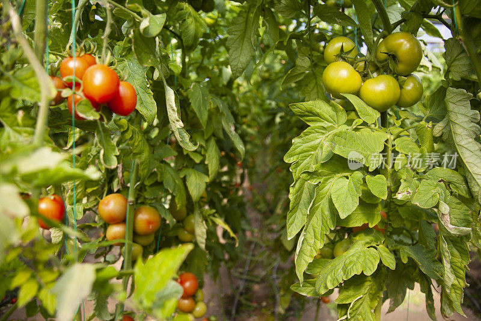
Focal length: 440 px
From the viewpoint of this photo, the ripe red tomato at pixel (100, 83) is fifty-four centimetres away.
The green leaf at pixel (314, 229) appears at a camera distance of seventy-one centimetres.
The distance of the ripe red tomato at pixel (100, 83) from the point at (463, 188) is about fifty-seven centimetres.
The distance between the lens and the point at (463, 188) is seventy-one centimetres.
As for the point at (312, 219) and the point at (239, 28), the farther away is the point at (239, 28).
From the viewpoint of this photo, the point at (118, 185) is ninety-two centimetres away.
